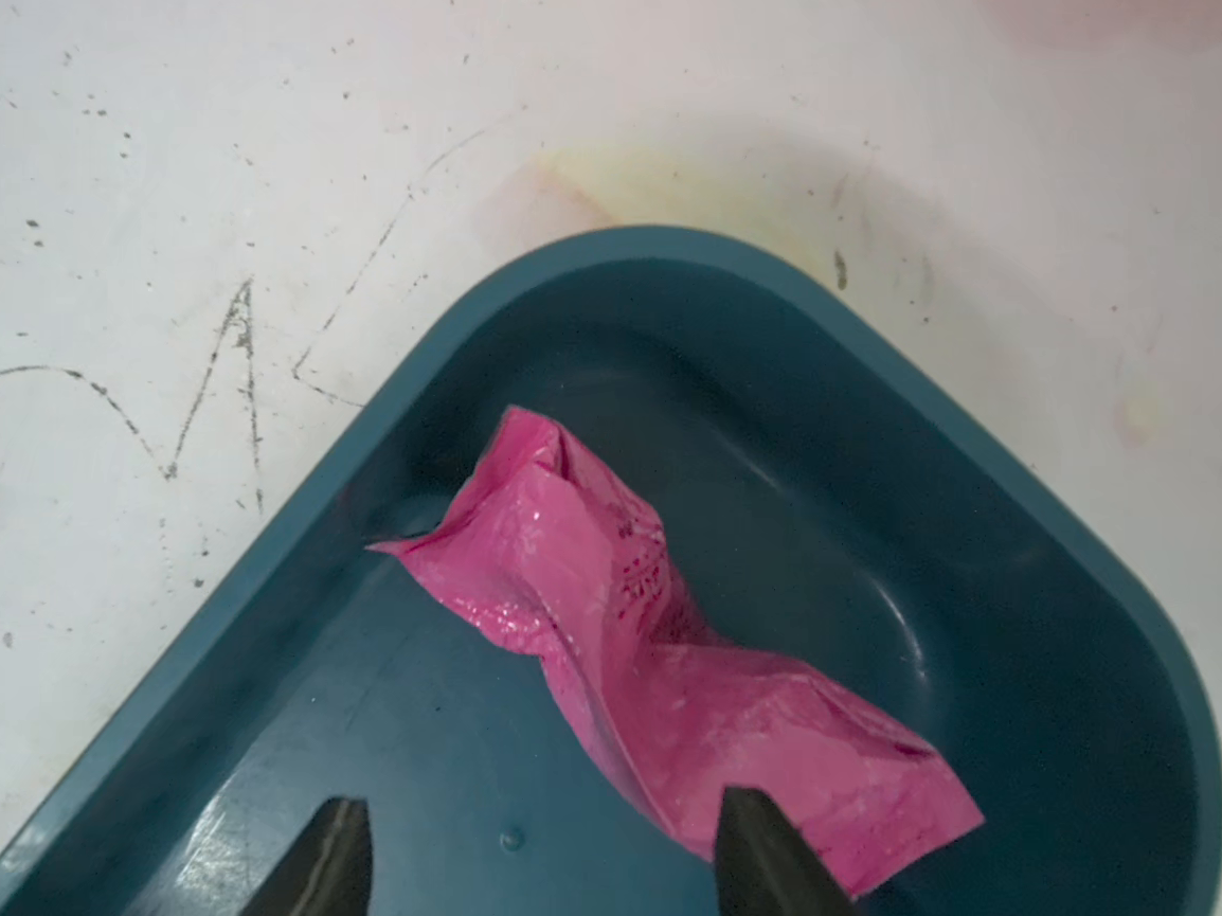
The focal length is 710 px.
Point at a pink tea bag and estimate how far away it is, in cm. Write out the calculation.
Location: (543, 561)
Edges: (457, 495), (894, 872)
Apparent span = sqrt((894 - 457)^2 + (872 - 495)^2) = 577 px
Real span: about 10.9 cm
Distance from the camera = focal length * real span / apparent span = 710 * 10.9 / 577 = 13.4 cm
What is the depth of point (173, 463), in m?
0.182
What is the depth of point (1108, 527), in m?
0.200
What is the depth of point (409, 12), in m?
0.191
